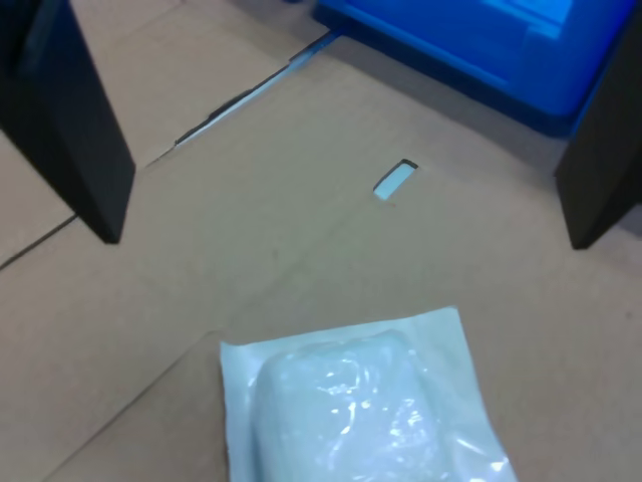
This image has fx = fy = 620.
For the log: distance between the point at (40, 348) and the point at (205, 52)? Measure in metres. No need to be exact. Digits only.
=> 0.17
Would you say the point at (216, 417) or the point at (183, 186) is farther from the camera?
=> point at (183, 186)
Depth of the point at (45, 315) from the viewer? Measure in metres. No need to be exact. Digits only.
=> 0.22
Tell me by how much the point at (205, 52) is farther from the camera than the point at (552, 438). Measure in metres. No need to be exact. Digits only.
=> 0.11
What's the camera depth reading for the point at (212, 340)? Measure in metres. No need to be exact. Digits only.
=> 0.22
